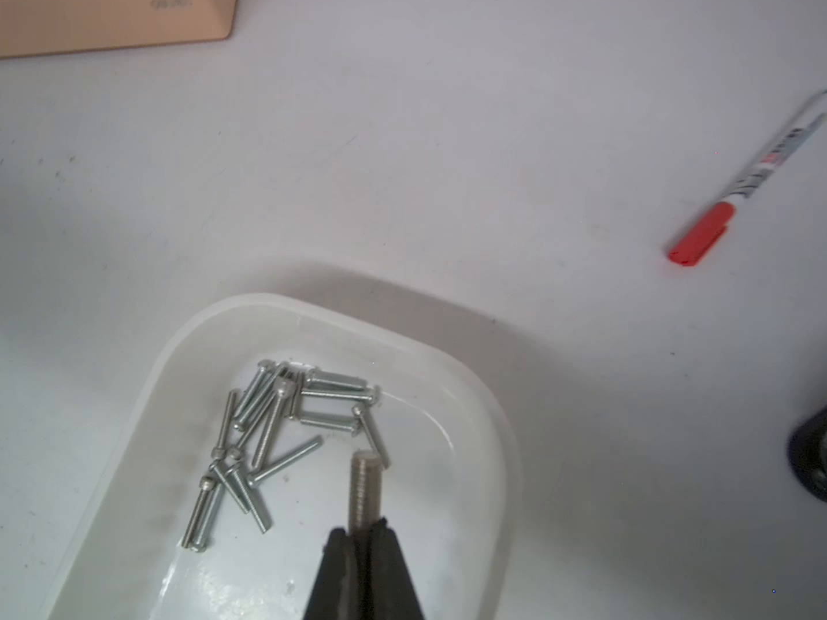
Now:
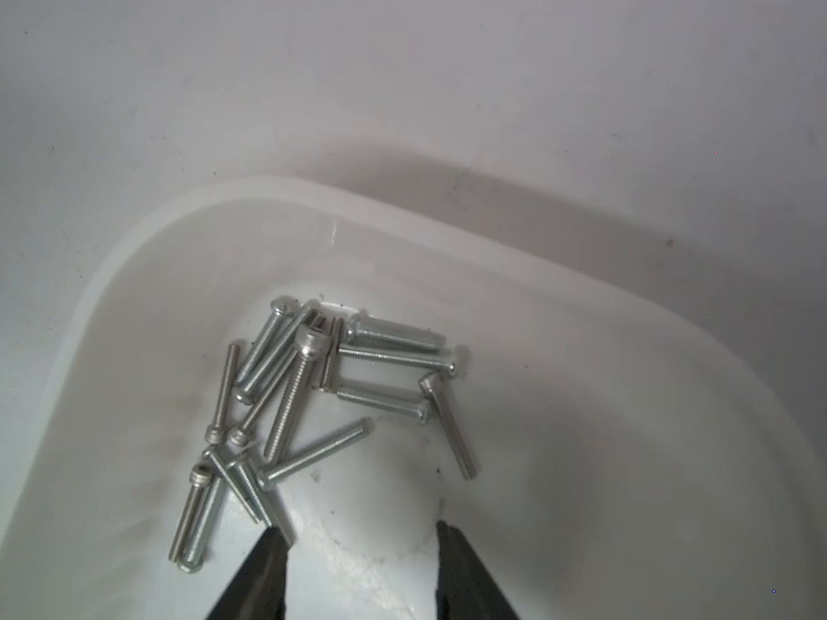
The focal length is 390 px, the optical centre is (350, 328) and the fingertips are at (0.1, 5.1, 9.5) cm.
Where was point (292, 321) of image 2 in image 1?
[271, 375]
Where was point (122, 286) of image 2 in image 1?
[172, 363]
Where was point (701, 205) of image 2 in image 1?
[510, 301]
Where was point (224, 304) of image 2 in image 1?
[227, 366]
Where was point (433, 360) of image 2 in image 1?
[360, 395]
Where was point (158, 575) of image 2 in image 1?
[173, 559]
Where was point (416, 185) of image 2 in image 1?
[350, 289]
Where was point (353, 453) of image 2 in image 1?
[310, 460]
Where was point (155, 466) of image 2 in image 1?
[174, 476]
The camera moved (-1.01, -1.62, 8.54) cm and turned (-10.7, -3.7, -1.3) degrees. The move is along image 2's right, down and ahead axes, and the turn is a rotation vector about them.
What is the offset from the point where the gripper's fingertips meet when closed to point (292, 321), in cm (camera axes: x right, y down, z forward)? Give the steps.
Same point in image 1: (271, 375)
Lens distortion: small, but non-square pixels can throw off triangulation
Depth ≈ 15.1 cm
Right of the camera = (x - centre x) · depth / focal length = (292 - 350) · 15.1 / 390 = -2.2 cm
Down from the camera = (y - centre y) · depth / focal length = (321 - 328) · 15.1 / 390 = -0.3 cm
Offset = (right, down, depth) - fingertips = (-2.2, -0.3, 15.1) - (0.1, 5.1, 9.5) = (-2.3, -5.4, 5.6) cm
Between the fingers? no
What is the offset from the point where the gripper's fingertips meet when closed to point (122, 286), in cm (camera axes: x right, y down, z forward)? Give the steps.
Same point in image 1: (172, 363)
Lens distortion: small
Without the rotation = (172, 363) rotated by (10.7, 3.7, 1.3) degrees = (201, 286)
Shift in x = 201 - 122 = 79 px
Pixels from centre = 201 - 350 = -149 px
Depth = (focal length · move right - pixels from centre · move ahead) / shift = (390 · (-1.01) - (-149) · 8.54) / 79 = (-393.9 - (-1272.46)) / 79 = 878.56 / 79 = 11.1 cm
Right of the camera = (x - centre x) · depth / focal length = (122 - 350) · 11.1 / 390 = -6.5 cm
Down from the camera = (y - centre y) · depth / focal length = (286 - 328) · 11.1 / 390 = -1.2 cm
Offset = (right, down, depth) - fingertips = (-6.5, -1.2, 11.1) - (0.1, 5.1, 9.5) = (-6.6, -6.3, 1.6) cm
Between the fingers? no
